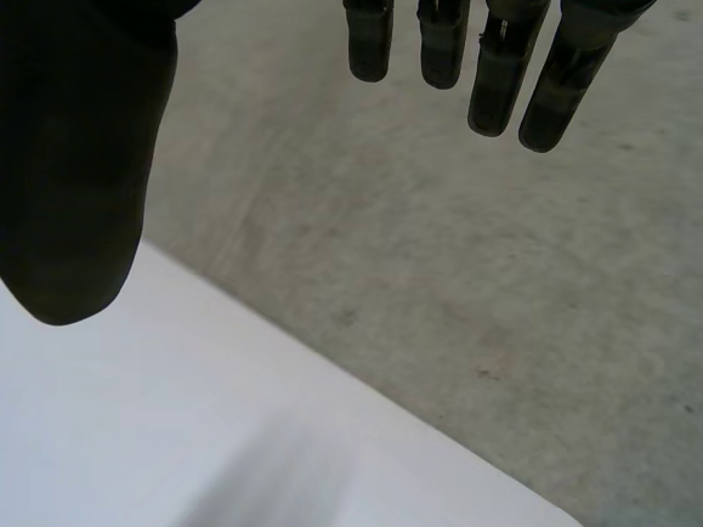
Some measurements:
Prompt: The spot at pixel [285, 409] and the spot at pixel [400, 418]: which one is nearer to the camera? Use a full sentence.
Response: Comparing the spot at pixel [285, 409] with the spot at pixel [400, 418], the nearer to the camera is the spot at pixel [285, 409].

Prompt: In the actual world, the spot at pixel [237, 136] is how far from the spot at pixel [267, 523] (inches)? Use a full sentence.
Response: The estimated distance from the spot at pixel [267, 523] to the spot at pixel [237, 136] is 19.4 inches.

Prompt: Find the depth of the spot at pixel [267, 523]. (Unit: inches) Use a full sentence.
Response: The spot at pixel [267, 523] lies at roughly 16.9 inches from the camera.

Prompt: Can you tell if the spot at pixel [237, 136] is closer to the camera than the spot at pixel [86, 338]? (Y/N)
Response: N

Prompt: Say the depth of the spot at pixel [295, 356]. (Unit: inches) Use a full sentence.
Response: The camera is separated from the spot at pixel [295, 356] by 26.3 inches.

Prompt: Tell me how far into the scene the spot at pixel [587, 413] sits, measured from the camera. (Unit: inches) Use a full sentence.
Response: The range from the camera to the spot at pixel [587, 413] is 25.0 inches.

